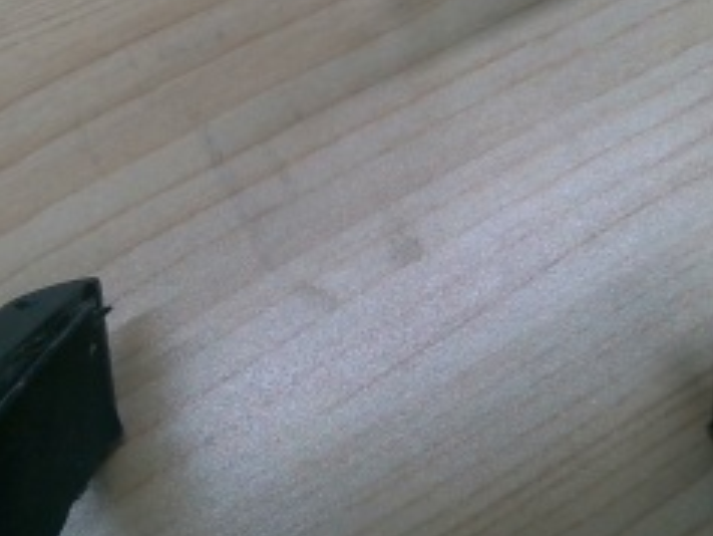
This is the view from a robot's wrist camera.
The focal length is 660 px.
Where along the depth axis is point <154, 429>, counting from the camera?
Options: 0.047 m | 0.023 m | 0.099 m | 0.011 m
-> 0.099 m
Which is closer to the camera if you compare point <61, 411> and point <579, 82>?
Options: point <579, 82> | point <61, 411>
-> point <61, 411>
Let me know the depth of point <669, 468>.
Options: 0.193 m | 0.097 m | 0.383 m
-> 0.097 m
Need depth of point <552, 137> from the camera.
Options: 0.029 m | 0.115 m | 0.058 m
-> 0.115 m
